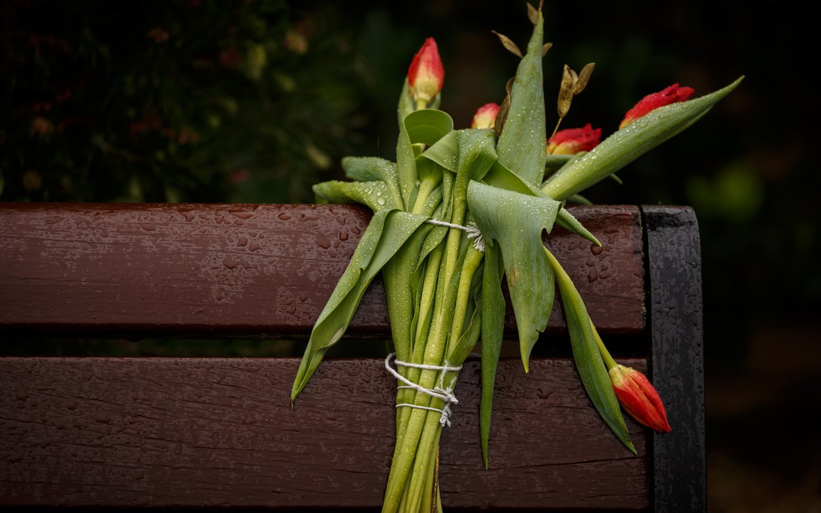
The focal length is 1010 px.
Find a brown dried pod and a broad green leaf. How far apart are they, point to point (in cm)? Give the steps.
Brown dried pod: pixel (566, 91), depth ≈ 68.1 cm
Broad green leaf: pixel (490, 337), depth ≈ 63.3 cm
Gap in the image plane ≈ 17.2 cm
Depth gap = 68.1 − 63.3 = 4.8 cm
Total distance = √(gap in the image plane² + depth gap²) = √(17.2² + 4.8²) = 17.9 cm
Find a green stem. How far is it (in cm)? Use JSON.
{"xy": [424, 381], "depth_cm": 63.6}
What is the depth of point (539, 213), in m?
0.583
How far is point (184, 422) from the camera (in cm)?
66.2
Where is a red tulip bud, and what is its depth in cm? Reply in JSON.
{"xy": [656, 102], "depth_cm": 67.5}
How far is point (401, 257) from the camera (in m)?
0.654
